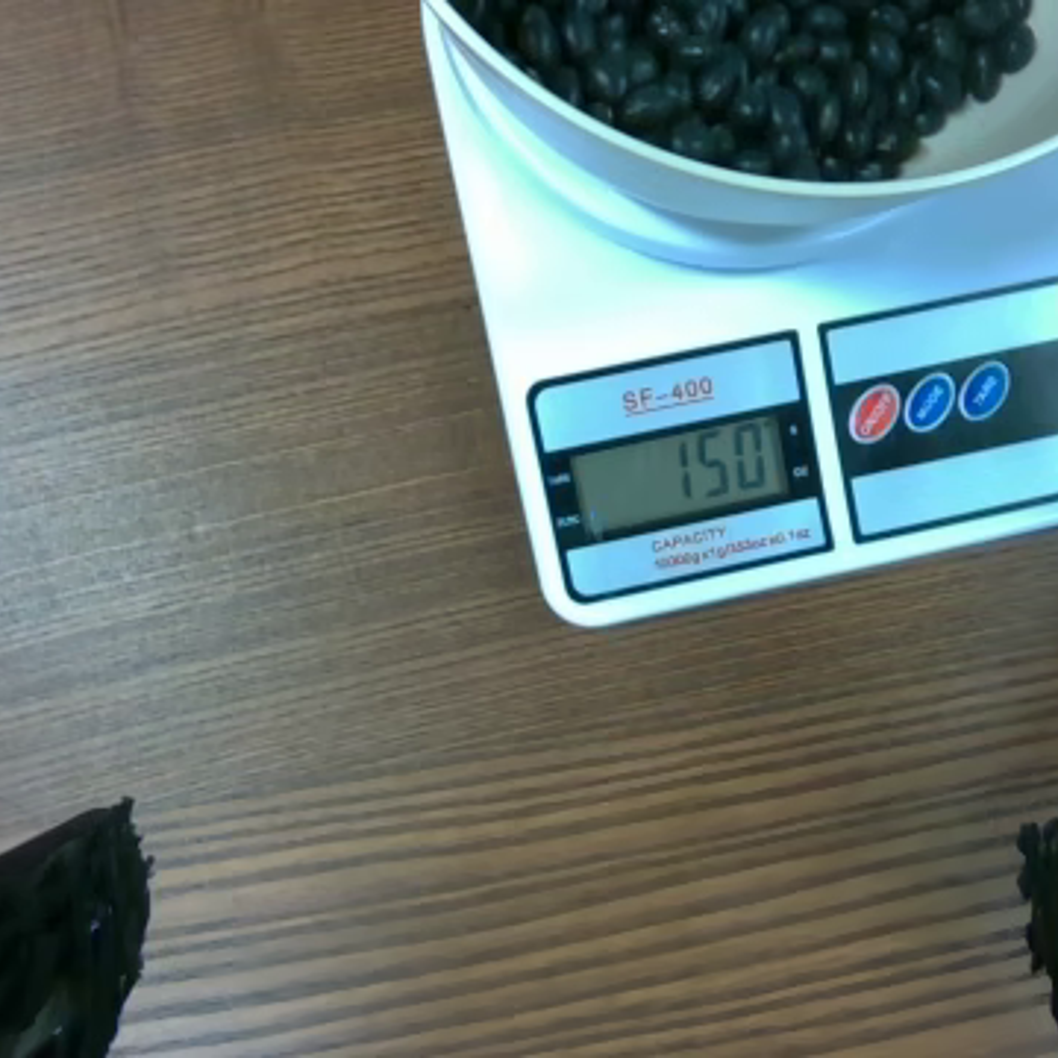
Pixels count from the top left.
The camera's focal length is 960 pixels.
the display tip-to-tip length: 5.0 cm
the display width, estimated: 2.0 cm
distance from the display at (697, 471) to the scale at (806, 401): 3.2 cm
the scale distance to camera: 23.5 cm
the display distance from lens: 23.6 cm
